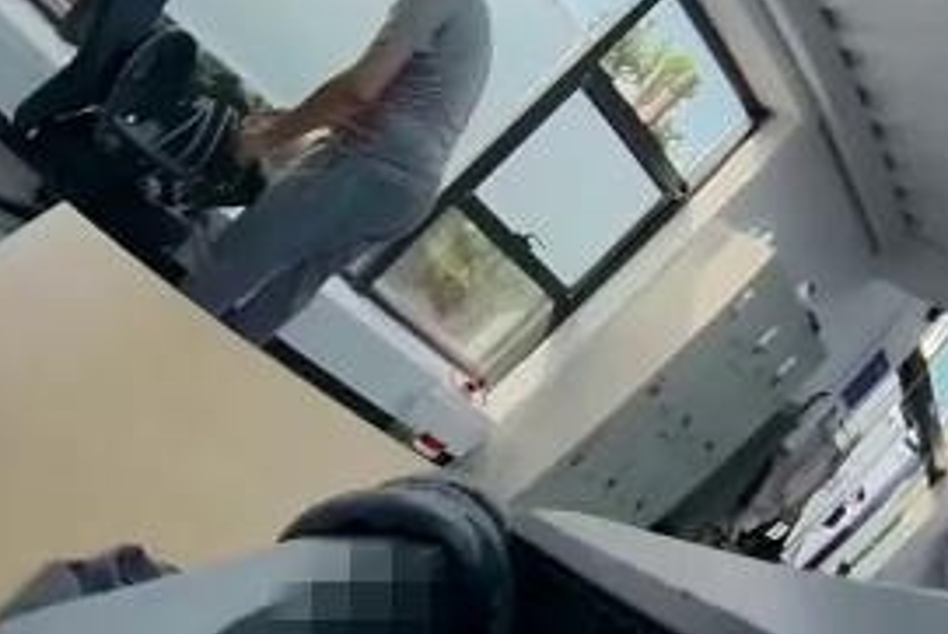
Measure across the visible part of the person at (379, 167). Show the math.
Real size ≈ 40.2 cm
Endpoints: (301, 102), (425, 205)
Apparent size = √((425 - 301)² + (205 - 102)²) = 161 px
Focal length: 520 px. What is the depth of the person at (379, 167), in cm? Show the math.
Distance from the camera = focal length × real size / apparent size = 520 × 40.2 / 161 = 129.8 cm
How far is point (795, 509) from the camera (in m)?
2.732
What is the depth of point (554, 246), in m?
2.615
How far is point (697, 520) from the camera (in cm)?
278.0
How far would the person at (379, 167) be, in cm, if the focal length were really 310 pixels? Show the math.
Distance from the camera = focal length × real size / apparent size = 310 × 40.2 / 161 = 77.4 cm
